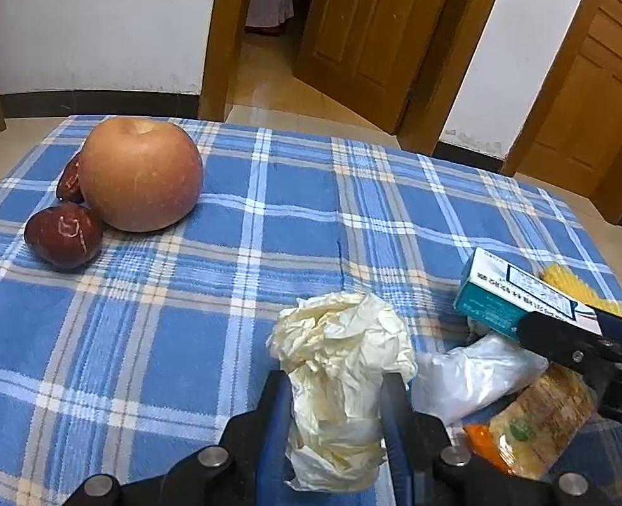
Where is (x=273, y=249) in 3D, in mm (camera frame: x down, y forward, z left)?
(-2, 231, 22)

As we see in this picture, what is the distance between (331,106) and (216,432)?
1948 mm

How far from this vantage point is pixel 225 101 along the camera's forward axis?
4.738ft

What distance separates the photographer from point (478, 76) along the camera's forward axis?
133.0 centimetres

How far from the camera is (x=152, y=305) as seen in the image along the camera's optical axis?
18.6cm

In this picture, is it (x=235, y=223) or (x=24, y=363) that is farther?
(x=235, y=223)

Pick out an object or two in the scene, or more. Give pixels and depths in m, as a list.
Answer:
- box (510, 292): 0.172 m
- apple (142, 174): 0.188 m
- crumpled cream paper wad (339, 352): 0.117 m
- blue plaid tablecloth (91, 371): 0.152 m

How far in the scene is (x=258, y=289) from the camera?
0.207 m

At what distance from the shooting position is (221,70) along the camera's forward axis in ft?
4.410

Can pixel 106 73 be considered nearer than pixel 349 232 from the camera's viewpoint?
No

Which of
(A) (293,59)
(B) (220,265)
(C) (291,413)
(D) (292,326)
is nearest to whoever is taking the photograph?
(C) (291,413)

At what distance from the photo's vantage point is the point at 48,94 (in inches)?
51.46

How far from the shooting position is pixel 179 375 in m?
0.161

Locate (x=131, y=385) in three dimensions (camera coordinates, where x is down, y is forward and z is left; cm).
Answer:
(5.6, 15.3, 8.1)

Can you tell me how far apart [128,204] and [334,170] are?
6.67 inches

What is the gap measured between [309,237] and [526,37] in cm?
151.7

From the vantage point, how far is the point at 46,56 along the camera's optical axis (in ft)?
3.885

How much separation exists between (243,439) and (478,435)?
11.9 cm
